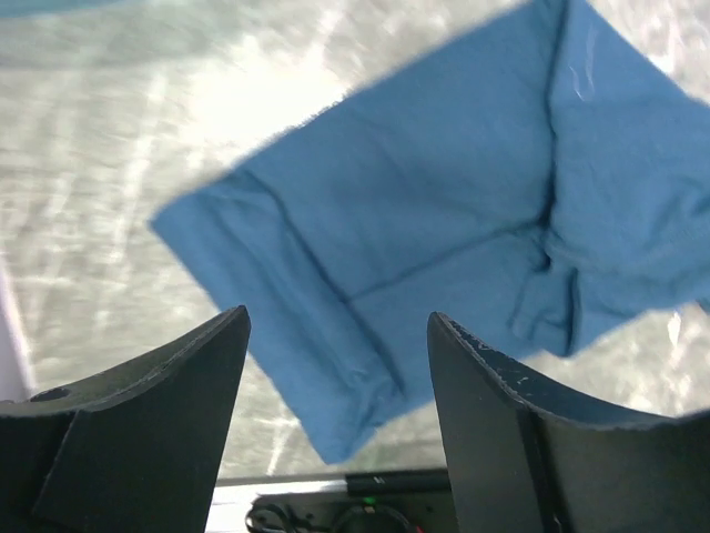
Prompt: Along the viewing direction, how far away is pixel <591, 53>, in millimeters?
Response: Around 281mm.

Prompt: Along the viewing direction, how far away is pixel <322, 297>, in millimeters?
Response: Around 296mm.

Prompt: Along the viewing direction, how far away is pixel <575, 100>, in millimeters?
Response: Around 288mm.

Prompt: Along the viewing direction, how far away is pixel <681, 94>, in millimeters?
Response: Around 292mm.

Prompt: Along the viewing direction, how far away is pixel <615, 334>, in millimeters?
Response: Around 339mm.

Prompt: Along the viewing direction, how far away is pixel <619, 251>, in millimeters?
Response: Around 273mm.

